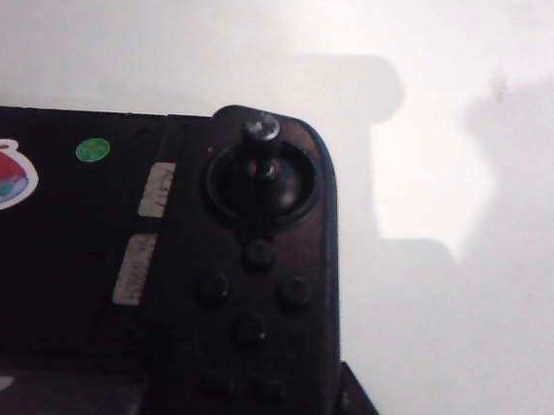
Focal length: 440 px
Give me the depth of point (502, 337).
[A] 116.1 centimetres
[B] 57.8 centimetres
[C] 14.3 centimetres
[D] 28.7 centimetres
C
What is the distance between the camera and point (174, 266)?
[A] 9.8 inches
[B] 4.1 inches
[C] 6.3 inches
B
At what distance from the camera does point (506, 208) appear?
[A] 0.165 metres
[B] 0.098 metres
A
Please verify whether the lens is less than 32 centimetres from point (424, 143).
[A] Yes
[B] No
A
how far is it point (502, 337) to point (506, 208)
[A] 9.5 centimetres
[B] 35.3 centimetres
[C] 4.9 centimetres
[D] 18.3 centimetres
C
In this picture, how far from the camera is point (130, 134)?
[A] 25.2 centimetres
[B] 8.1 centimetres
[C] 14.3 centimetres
C
